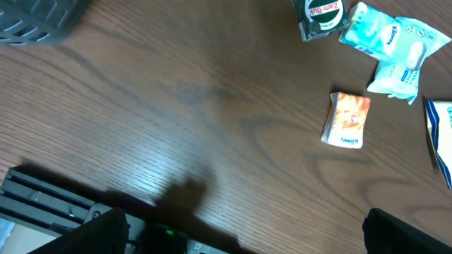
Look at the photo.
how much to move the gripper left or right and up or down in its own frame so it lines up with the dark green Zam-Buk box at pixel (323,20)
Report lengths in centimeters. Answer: The gripper should go 10.7 cm to the right and 6.9 cm up.
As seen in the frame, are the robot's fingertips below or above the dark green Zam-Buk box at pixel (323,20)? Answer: In the frame, the robot's fingertips are below the dark green Zam-Buk box at pixel (323,20).
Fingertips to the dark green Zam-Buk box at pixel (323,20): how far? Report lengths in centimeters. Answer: My estimate: 32.1 cm.
